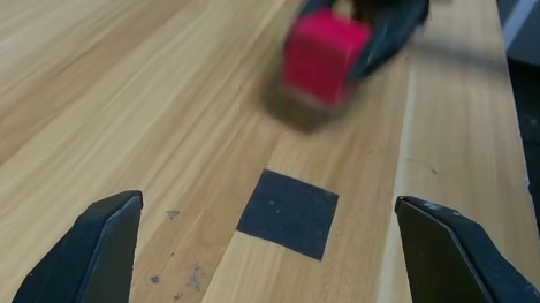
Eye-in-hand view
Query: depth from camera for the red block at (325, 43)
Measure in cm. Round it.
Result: 28 cm.
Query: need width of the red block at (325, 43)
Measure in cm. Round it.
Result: 5 cm.
